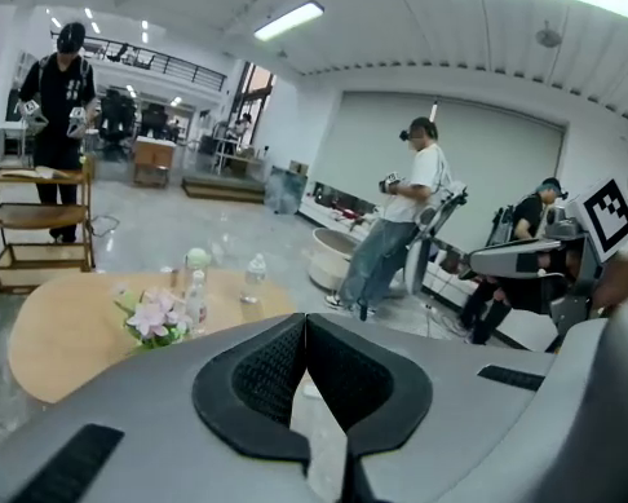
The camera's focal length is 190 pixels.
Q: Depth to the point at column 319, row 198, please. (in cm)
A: It's about 322.5 centimetres away.
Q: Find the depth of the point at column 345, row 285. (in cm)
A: The point at column 345, row 285 sits about 154.2 centimetres away.
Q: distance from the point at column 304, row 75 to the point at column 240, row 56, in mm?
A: Around 1269 millimetres, point to point.
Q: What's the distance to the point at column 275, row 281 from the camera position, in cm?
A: Estimated at 160.2 centimetres.
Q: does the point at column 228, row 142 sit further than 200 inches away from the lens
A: no
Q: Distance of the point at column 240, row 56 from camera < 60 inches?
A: no
